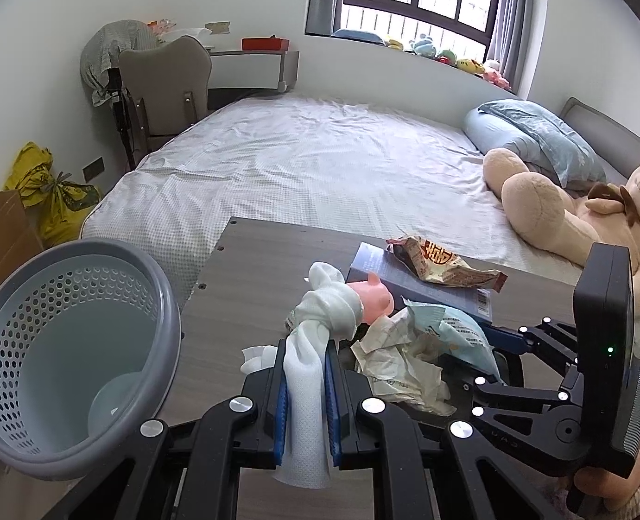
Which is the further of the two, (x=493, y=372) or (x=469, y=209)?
(x=469, y=209)

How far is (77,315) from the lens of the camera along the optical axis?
278 millimetres

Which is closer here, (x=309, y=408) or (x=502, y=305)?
(x=309, y=408)

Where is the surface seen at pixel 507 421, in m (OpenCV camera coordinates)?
(0.110, 0.088, 0.117)

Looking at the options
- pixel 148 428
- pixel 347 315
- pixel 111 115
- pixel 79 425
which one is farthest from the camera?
pixel 111 115

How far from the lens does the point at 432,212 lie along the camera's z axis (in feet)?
2.02

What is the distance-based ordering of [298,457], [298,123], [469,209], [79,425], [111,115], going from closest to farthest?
[298,457] → [79,425] → [469,209] → [298,123] → [111,115]

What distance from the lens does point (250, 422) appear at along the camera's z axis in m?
0.07

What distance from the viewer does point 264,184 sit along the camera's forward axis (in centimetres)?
59.8

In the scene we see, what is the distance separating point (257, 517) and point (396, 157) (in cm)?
92.1

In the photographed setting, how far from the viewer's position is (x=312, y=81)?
1491mm

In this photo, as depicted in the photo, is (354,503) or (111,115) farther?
(111,115)

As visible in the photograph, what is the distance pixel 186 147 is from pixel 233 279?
0.64 meters

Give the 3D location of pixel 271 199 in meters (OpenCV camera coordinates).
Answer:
(-0.095, -0.122, 0.555)

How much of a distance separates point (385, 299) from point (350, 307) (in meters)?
0.09

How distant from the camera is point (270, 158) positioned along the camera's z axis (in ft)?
2.31

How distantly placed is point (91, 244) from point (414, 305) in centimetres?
33.9

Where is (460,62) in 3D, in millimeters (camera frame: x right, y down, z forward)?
(955, -1349, 1406)

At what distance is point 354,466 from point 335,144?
34.91 inches

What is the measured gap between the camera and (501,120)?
1.09 m

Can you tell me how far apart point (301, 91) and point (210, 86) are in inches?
22.35

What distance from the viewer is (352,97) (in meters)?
1.53

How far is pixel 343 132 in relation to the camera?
968 millimetres
